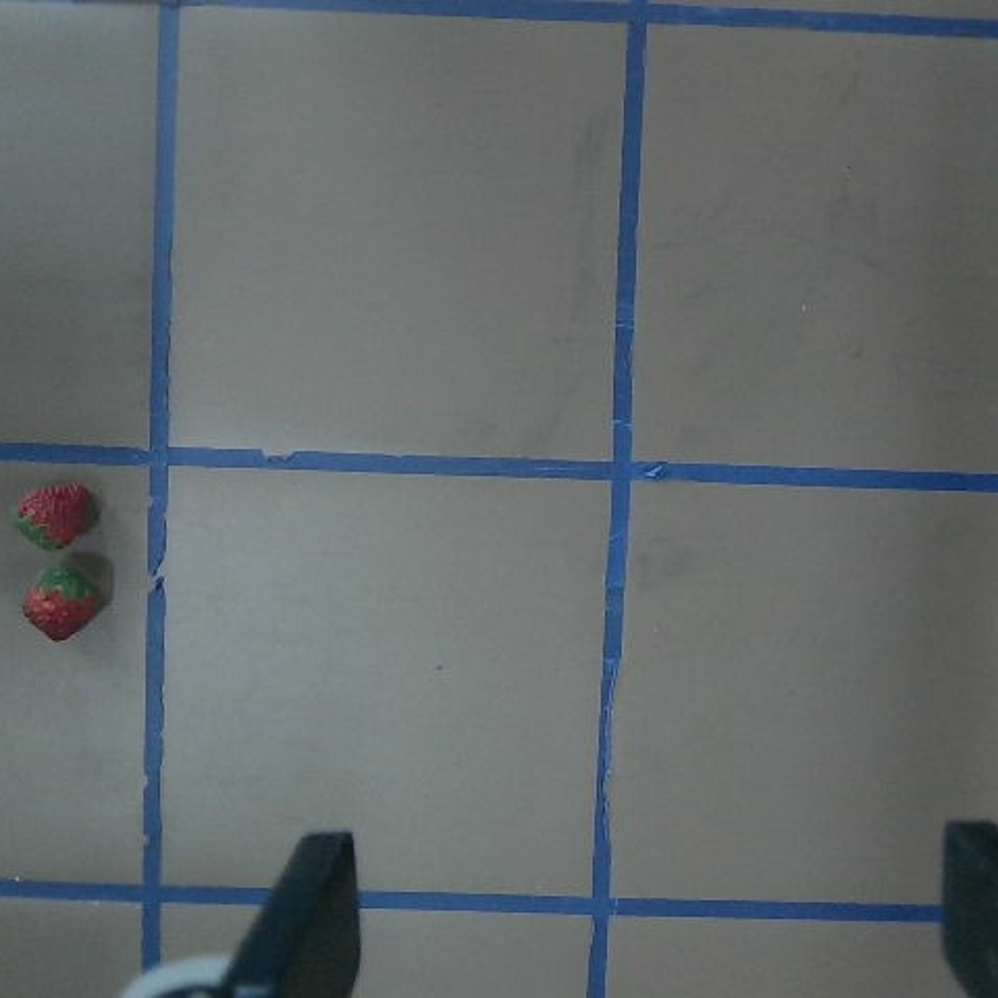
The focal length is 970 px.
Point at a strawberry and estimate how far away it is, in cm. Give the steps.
Location: (53, 514)
Opposite edges: (26, 536), (87, 488)
Size in pixels = sqrt((87 - 26)^2 + (536 - 488)^2) = 78 px
Real size: about 3.7 cm
Depth = focal length * real size / size in pixels = 970 * 3.7 / 78 = 46.0 cm
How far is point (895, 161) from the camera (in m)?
0.505
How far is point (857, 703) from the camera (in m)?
0.521
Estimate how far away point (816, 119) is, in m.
0.502
